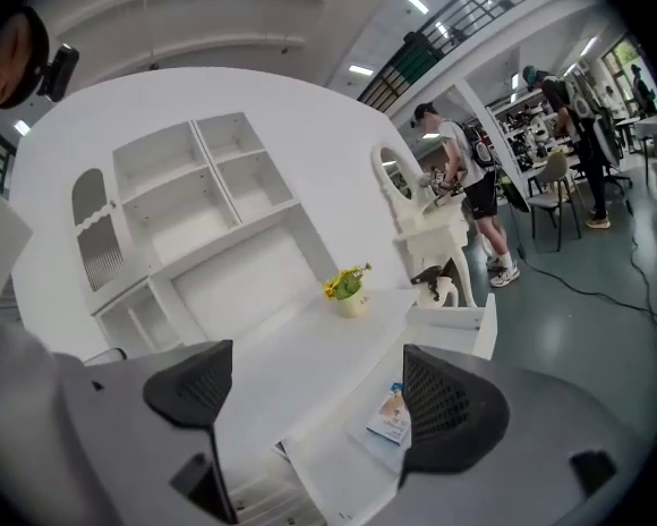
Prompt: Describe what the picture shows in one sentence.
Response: A gripper with two black fingers faces a white desk with shelves and an open drawer, while people stand among tables and chairs in a large indoor workspace.

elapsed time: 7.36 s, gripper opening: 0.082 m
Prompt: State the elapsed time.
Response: 7.36 s

Prompt: closer one? the spot at x=391, y=417 / the spot at x=276, y=203
Response: Looks like the spot at x=391, y=417.

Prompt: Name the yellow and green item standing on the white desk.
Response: It is a small potted plant with yellow flowers.

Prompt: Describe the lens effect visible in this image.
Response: Wide fisheye distortion with dark corners.

